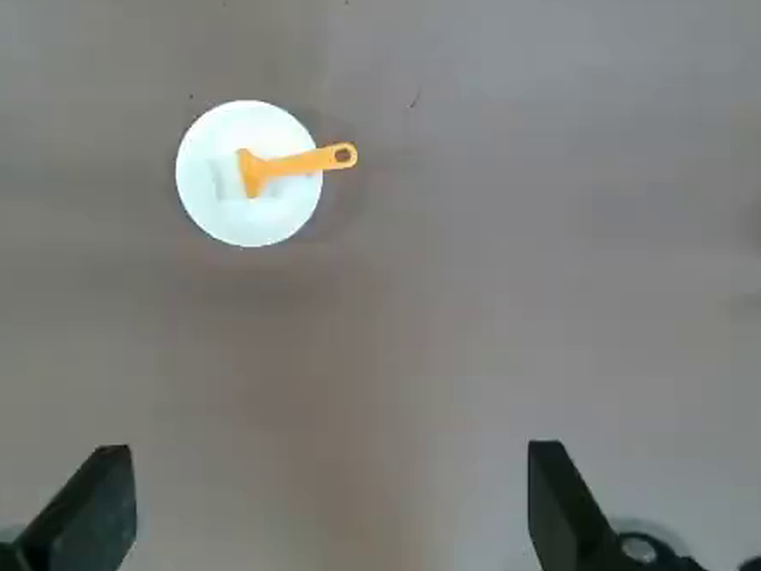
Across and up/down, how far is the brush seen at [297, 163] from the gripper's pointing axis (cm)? Move the gripper 5.5 centimetres left and 5.0 centimetres up.
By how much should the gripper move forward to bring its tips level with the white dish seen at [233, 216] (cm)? Approximately 41.9 centimetres.
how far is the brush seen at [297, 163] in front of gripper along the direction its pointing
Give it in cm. 40.2 centimetres or so.
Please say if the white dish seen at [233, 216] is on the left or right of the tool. It's left for the white dish seen at [233, 216].
